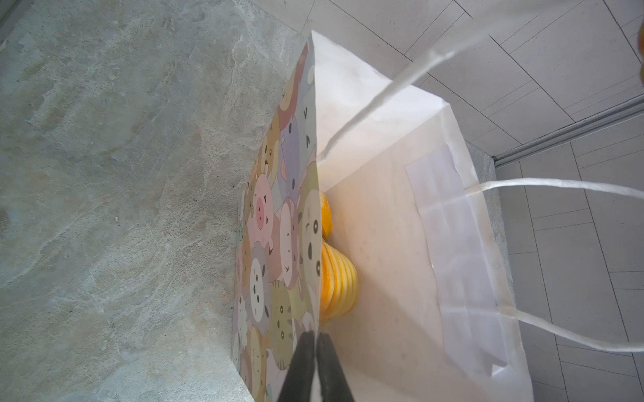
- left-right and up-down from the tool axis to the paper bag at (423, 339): Right 3.7 inches, then down 3.4 inches
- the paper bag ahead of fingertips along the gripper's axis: 2.4 inches
